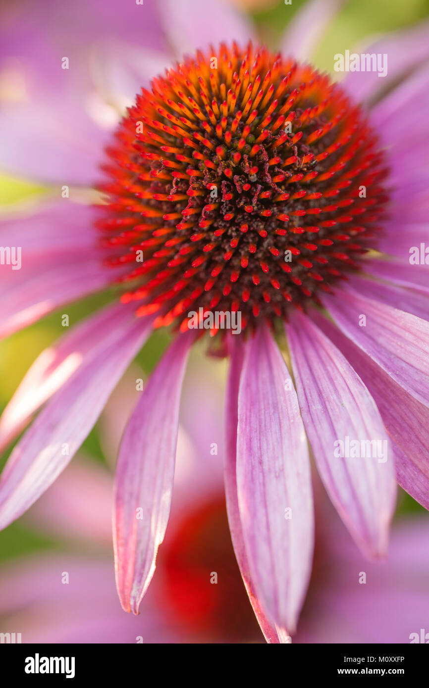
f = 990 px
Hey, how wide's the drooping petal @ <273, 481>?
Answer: 0.9 centimetres
